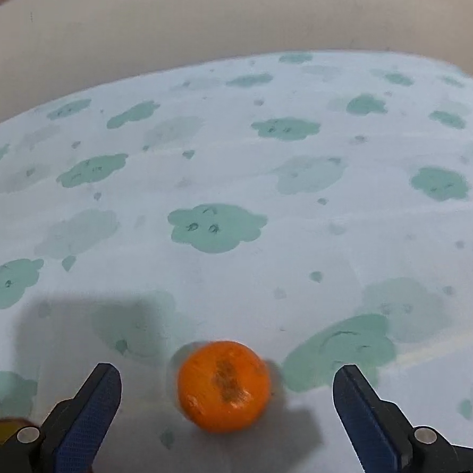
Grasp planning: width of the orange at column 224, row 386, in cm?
4.1cm
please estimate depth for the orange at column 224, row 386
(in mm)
129mm
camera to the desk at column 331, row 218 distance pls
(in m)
0.217m
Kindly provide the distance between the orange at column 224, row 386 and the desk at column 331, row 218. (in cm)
14.4cm
